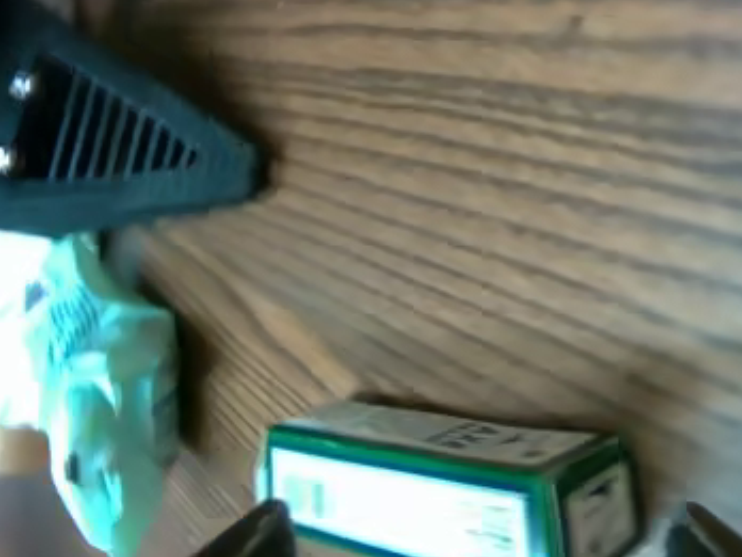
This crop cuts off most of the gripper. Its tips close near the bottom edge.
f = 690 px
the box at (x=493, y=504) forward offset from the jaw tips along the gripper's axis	2.8 centimetres
